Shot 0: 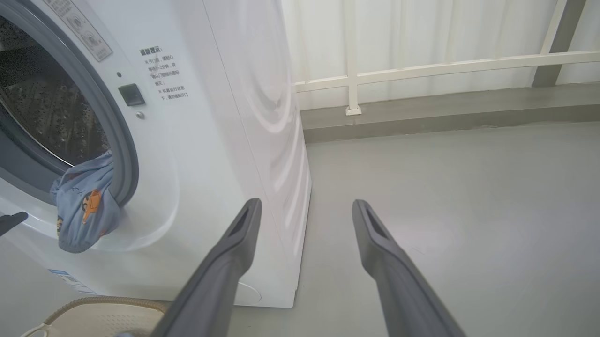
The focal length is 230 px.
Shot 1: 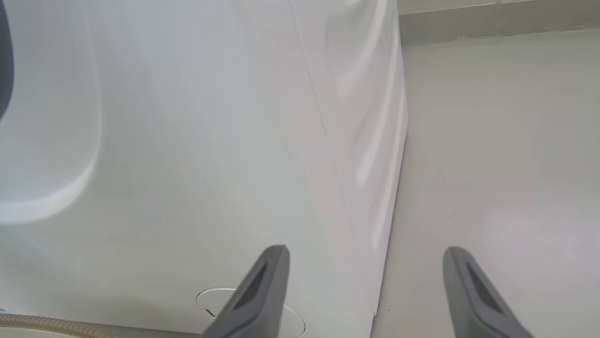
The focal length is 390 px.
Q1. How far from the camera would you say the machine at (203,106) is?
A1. 220 mm or so.

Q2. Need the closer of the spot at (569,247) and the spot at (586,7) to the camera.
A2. Looks like the spot at (569,247).

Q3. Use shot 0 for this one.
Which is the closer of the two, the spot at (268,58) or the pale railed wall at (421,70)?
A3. The spot at (268,58) is in front.

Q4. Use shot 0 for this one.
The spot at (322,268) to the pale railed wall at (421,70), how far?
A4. My estimate is 936 mm.

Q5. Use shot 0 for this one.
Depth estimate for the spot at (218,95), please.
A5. 232 mm, roughly.

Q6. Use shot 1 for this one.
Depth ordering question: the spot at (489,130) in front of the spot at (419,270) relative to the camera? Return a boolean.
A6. false

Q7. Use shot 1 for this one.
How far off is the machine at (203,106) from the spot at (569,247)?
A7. ~439 mm

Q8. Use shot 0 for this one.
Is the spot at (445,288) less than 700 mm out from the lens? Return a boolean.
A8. true

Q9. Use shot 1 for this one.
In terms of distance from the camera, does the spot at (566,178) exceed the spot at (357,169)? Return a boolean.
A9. true

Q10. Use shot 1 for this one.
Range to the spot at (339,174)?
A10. I'd estimate 303 mm.

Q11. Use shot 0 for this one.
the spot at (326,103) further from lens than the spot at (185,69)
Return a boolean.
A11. true

